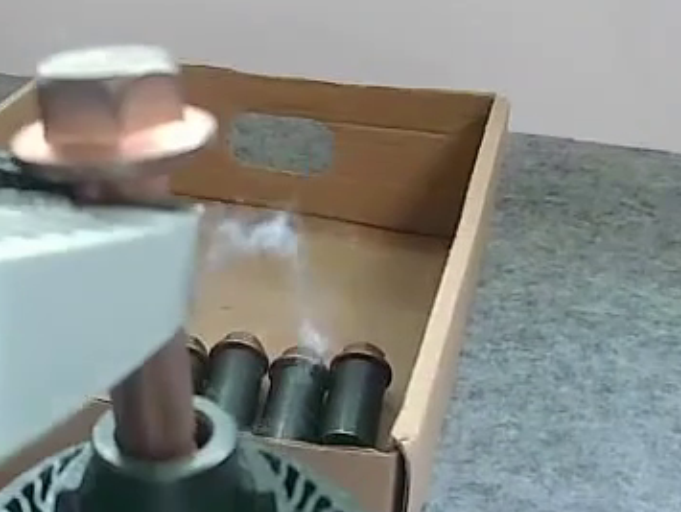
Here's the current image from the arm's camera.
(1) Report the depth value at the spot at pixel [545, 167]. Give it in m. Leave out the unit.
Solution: 0.435
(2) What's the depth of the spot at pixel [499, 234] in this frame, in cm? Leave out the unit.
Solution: 38.8
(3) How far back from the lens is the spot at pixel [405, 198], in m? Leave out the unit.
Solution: 0.367
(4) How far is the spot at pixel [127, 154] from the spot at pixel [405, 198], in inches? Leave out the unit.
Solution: 11.2
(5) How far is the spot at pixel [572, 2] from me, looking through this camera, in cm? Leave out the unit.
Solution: 41.4
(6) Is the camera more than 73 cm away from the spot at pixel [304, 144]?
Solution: no
